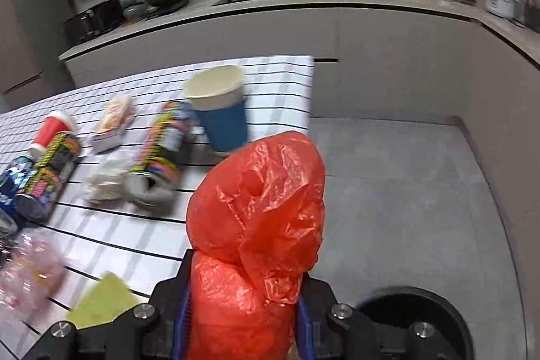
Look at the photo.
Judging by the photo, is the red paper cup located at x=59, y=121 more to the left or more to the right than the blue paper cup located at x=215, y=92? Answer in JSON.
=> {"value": "left"}
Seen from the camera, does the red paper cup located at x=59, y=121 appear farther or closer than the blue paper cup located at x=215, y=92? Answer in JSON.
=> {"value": "farther"}
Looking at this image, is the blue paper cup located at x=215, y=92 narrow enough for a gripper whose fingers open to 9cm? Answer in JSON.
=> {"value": true}
